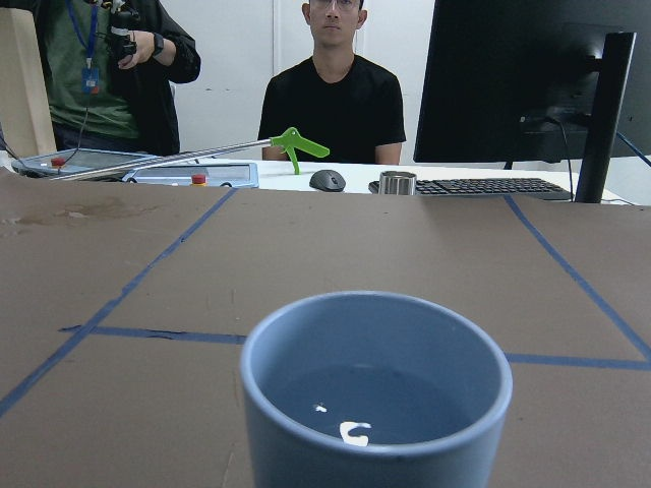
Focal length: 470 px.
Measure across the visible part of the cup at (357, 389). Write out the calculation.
True size ≈ 7.3 cm
Edges: (243, 389), (511, 389)
Size in pixels = 511 − 243 = 268 px
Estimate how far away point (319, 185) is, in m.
1.093
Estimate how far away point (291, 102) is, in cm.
151.8
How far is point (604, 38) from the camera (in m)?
0.742
